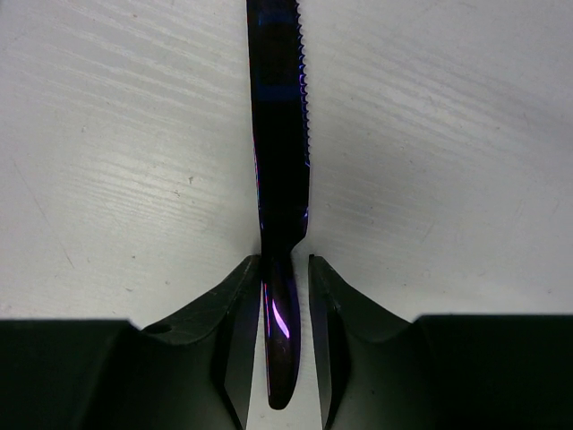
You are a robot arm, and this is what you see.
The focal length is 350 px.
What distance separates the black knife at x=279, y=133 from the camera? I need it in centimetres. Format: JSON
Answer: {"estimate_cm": 12.4}
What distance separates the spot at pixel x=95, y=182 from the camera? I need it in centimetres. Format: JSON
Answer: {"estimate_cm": 13.2}
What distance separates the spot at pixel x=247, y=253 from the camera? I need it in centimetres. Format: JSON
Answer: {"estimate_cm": 14.8}
